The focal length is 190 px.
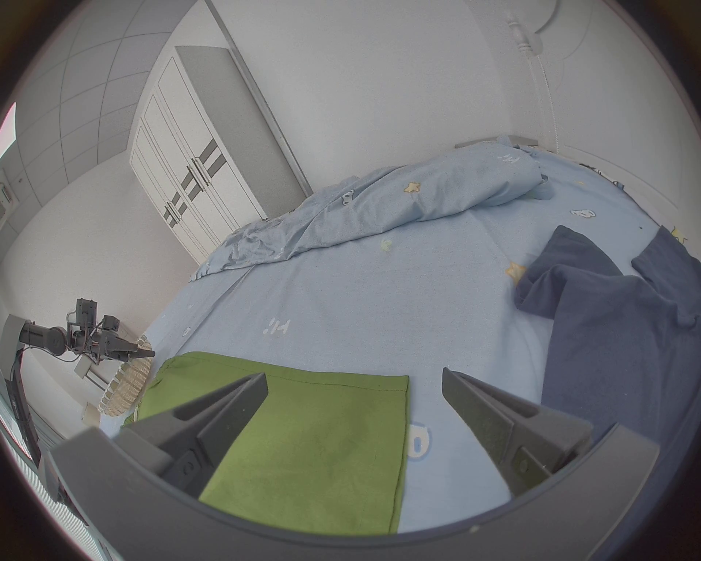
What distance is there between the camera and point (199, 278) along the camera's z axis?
2.988 feet

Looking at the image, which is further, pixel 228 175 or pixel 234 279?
pixel 228 175

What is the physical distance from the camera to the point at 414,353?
0.541 ft

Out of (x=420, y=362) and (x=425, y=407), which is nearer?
(x=425, y=407)

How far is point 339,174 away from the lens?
132.9 centimetres

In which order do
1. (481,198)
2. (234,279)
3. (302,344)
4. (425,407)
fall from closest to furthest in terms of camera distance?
(425,407), (302,344), (481,198), (234,279)

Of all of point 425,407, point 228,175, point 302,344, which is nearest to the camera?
point 425,407

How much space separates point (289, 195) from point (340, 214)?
1134 millimetres

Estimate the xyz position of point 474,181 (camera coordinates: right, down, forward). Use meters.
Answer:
(0.233, -0.185, 0.288)

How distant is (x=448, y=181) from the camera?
0.316 m

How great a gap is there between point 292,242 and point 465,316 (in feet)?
1.425

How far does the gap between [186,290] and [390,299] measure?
1.174 metres

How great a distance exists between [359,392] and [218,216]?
1.666 metres

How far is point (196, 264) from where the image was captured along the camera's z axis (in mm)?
1994

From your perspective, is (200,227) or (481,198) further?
(200,227)

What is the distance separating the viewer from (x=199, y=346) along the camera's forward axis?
1.110 ft

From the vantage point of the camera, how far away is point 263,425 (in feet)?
0.511

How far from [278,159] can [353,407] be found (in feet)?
5.343

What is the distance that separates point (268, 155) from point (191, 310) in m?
1.209

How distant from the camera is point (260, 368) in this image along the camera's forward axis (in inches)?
8.74

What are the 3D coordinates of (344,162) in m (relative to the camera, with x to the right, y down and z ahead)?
(-0.039, -0.872, 1.259)

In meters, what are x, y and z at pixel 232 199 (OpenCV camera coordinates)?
(-0.820, -0.571, 1.137)

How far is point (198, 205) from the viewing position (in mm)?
1262
